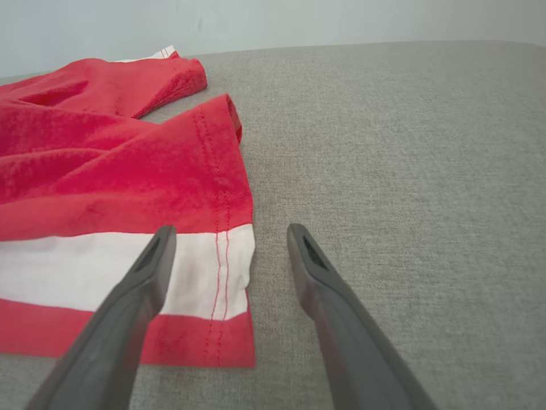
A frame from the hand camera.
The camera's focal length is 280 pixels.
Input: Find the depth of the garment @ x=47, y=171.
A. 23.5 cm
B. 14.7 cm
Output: B. 14.7 cm
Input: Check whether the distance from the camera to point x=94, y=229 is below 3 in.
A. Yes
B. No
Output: B. No
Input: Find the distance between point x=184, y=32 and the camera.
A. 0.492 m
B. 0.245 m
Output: A. 0.492 m
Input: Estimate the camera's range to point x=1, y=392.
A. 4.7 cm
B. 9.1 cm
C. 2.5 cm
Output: B. 9.1 cm
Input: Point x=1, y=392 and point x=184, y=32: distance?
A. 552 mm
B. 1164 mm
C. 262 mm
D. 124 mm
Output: A. 552 mm
